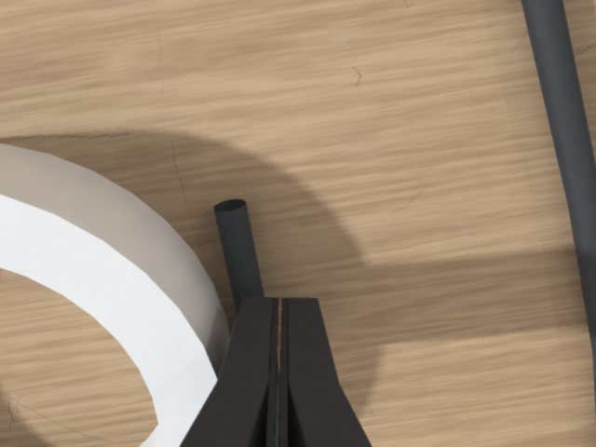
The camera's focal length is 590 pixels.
> For this image, determine the depth of the spot at pixel column 590, row 443. Report lengths in cm.
Roughly 15.4cm.
> distance camera the spot at pixel column 471, row 64
Report lengths in cm.
Roughly 11.6cm.
> Where along the depth axis is the spot at pixel column 72, row 28, counting from the camera? Report lengths in cm.
Roughly 10.9cm.
> What's the camera depth reading for the spot at pixel column 169, row 227? Report lengths in cm.
Roughly 12.3cm.
> how far is the spot at pixel column 590, row 443 from the spot at pixel column 169, row 227 in real life
Report lengths in cm.
Roughly 12.1cm.
> What's the distance from my viewpoint to the spot at pixel column 583, row 289? Report lengths in cm.
Roughly 13.2cm.
> Find the real distance, not the image one, between the spot at pixel column 583, row 289 and the spot at pixel column 72, row 28. Report lengths in cm.
Roughly 11.9cm.
